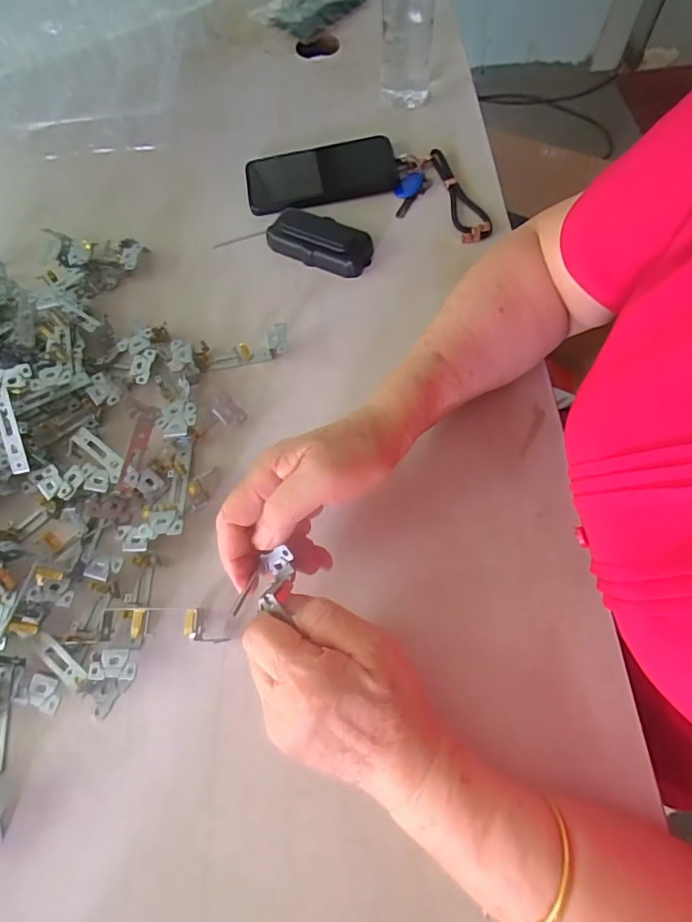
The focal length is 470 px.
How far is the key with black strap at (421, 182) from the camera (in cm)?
50.5
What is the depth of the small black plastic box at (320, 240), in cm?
48.6
